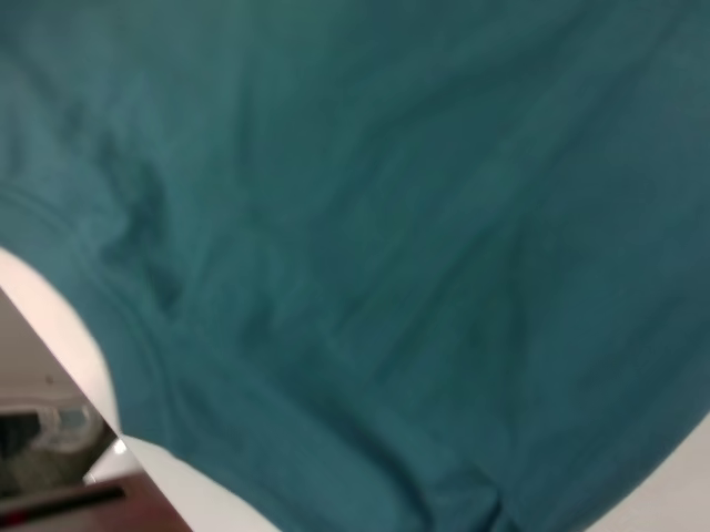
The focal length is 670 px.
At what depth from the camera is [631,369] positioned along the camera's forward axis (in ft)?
0.738

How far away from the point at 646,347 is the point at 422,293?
0.079 metres

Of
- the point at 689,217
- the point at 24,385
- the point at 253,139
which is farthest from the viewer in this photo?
the point at 24,385

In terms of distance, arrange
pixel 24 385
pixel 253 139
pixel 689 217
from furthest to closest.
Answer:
pixel 24 385
pixel 253 139
pixel 689 217

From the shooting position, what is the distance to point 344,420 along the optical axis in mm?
256

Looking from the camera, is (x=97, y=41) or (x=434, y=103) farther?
(x=97, y=41)

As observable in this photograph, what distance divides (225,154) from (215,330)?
77mm

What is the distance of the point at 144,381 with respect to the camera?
0.290 m

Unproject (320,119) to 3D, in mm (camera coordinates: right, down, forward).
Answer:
(-18, -62, 281)

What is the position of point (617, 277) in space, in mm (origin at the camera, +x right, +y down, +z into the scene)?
(87, 3, 231)

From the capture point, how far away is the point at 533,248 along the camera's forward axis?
0.788 feet

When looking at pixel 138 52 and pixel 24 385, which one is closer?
pixel 138 52

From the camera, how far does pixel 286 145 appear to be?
285 mm

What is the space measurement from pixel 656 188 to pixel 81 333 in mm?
249

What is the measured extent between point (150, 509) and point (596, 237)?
543 millimetres

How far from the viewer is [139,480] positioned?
67.2 cm

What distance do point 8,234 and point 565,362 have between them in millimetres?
268

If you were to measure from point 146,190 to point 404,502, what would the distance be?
179 millimetres

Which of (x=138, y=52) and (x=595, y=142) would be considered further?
(x=138, y=52)

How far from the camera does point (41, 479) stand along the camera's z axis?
1146 millimetres

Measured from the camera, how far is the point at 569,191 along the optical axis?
23.9 centimetres

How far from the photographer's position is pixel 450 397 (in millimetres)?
244

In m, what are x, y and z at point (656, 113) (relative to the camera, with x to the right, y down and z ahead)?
(0.100, -0.053, 0.232)
